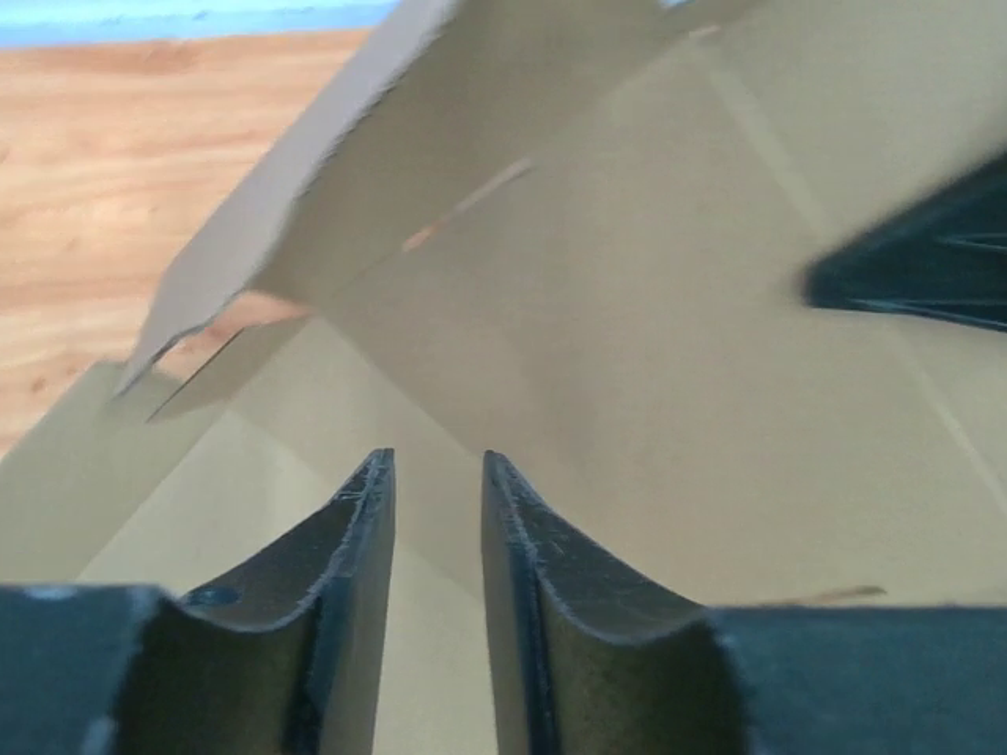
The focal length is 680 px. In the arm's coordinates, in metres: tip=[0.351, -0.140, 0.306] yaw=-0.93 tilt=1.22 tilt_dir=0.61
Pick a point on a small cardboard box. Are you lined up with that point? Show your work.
Small cardboard box: pixel (545, 205)
Where the gripper would land if lowered vertically: (398, 559)
Offset right in the picture ≈ 0.036 m
Offset up in the picture ≈ 0.089 m
Picture right, in the arm's axes = (cos(yaw), sin(yaw)) = (cos(-0.93), sin(-0.93)) = (0.598, -0.802)
Picture up, in the arm's axes = (-sin(yaw), cos(yaw)) = (0.802, 0.598)
Move = offset right × picture right + offset up × picture up = 0.036 × (0.598, -0.802) + 0.089 × (0.802, 0.598) = (0.093, 0.024) m
New position = tip + move = (0.351, -0.140) + (0.093, 0.024) = (0.444, -0.116) m
Distance to move = √(0.093² + 0.024²) = 0.096 m
Lined up (within 0.02 m)? 0.096 ≥ 0.02, so no
